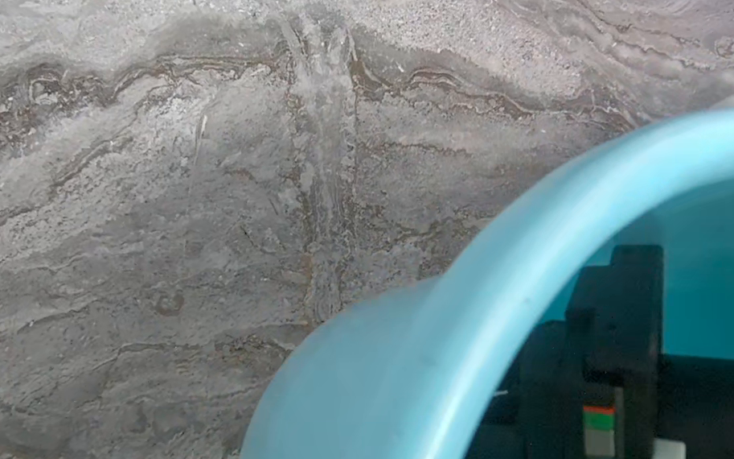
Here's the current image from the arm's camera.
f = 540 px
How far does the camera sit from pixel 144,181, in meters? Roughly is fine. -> 0.27 meters or so.
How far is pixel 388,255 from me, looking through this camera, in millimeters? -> Depth: 288 millimeters.
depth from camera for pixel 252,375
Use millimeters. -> About 252 millimeters.
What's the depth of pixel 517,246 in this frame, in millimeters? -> Maybe 79 millimeters.
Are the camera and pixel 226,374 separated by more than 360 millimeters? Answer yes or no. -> no
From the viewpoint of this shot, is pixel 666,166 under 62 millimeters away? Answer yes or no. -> no
